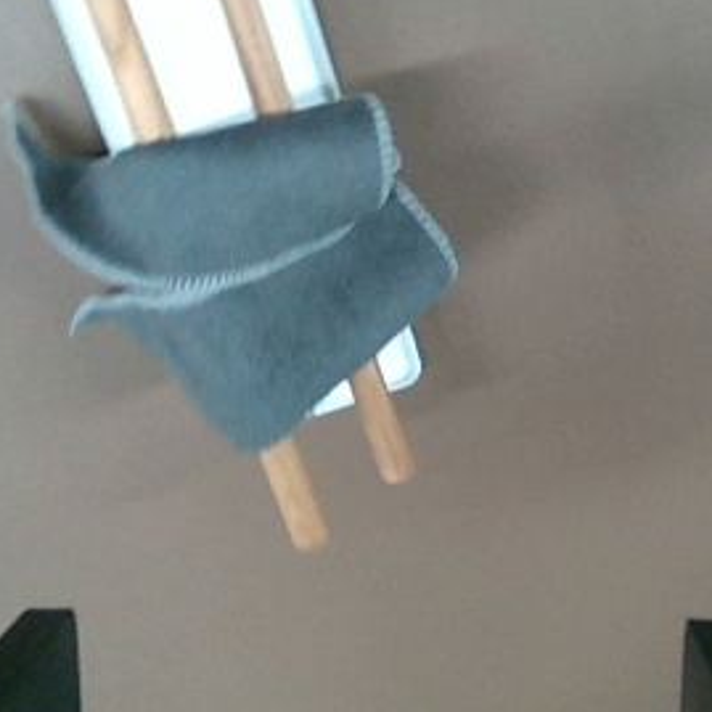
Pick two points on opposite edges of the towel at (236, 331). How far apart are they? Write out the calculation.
True size ≈ 11.7 cm
Edges: (231, 128), (239, 445)
Size in the image = sqrt((239 - 231)^2 + (445 - 128)^2) = 317 px
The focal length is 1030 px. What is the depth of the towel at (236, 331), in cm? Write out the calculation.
Depth = focal length * true size / size in the image = 1030 * 11.7 / 317 = 38.0 cm
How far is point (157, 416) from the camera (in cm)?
51.0
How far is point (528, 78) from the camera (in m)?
0.49
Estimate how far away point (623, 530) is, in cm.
57.1
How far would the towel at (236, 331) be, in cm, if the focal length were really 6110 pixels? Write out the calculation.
Depth = focal length * true size / size in the image = 6110 * 11.7 / 317 = 225.5 cm
